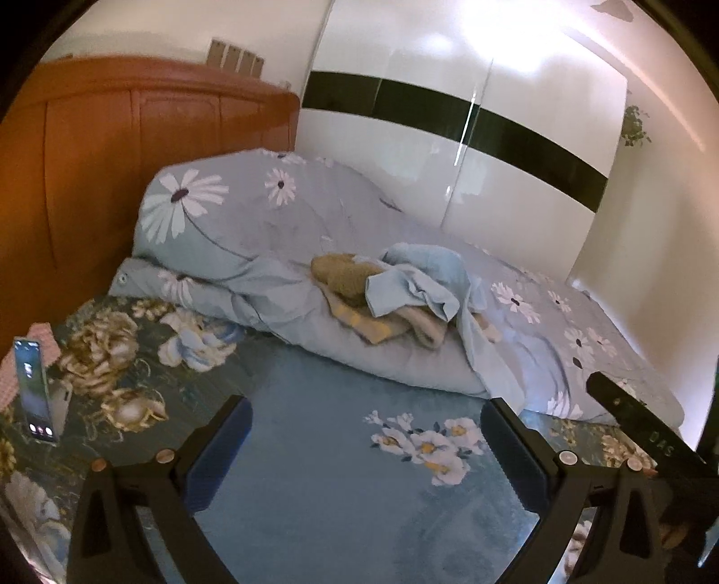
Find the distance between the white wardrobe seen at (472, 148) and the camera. 123.6 cm
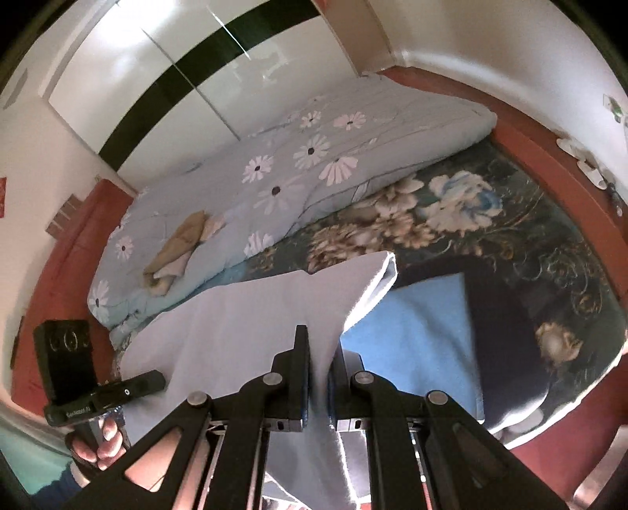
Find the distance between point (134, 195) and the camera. 153.0 cm
